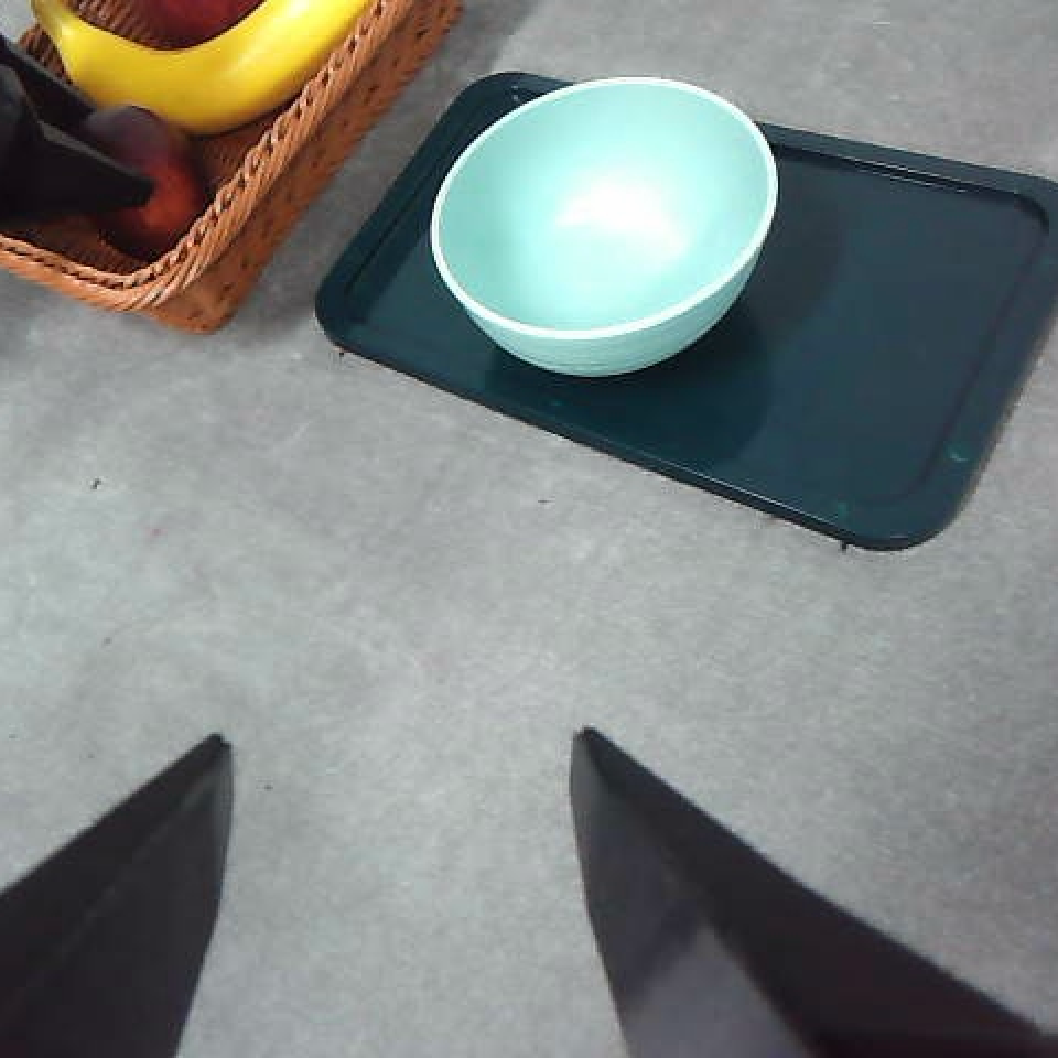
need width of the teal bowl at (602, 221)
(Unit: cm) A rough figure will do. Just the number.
12

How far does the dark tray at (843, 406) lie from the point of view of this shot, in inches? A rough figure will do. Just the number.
14

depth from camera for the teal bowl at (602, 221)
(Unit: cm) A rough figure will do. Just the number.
40

